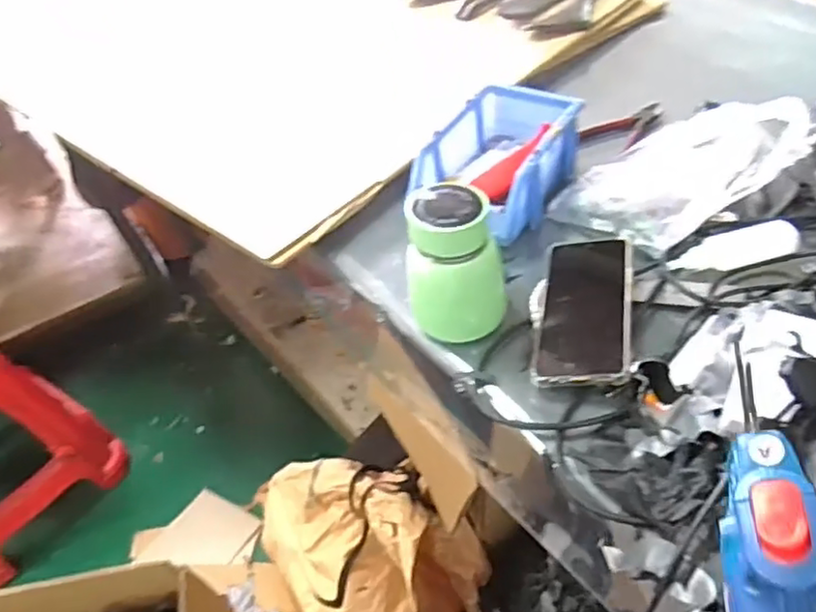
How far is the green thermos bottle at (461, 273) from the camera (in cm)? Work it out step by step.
Edges: (443, 183), (463, 344)
Actual size parallel to the image plane: about 13.5 cm
Apparent size = sqrt((463 - 443)^2 + (344 - 183)^2) = 162 px
Focal length: about 650 px
Depth = focal length * actual size / apparent size = 650 * 13.5 / 162 = 54.2 cm
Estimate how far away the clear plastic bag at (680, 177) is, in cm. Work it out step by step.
Edges: (580, 227), (800, 98)
Actual size parallel to the image plane: about 23.4 cm
Apparent size = sqrt((800 - 580)^2 + (227 - 98)^2) = 255 px
Depth = focal length * actual size / apparent size = 650 * 23.4 / 255 = 59.6 cm
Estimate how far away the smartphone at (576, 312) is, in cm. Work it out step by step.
Edges: (583, 241), (583, 386)
Actual size parallel to the image plane: about 12.4 cm
Apparent size = 386 - 241 = 145 px
Depth = focal length * actual size / apparent size = 650 * 12.4 / 145 = 55.6 cm
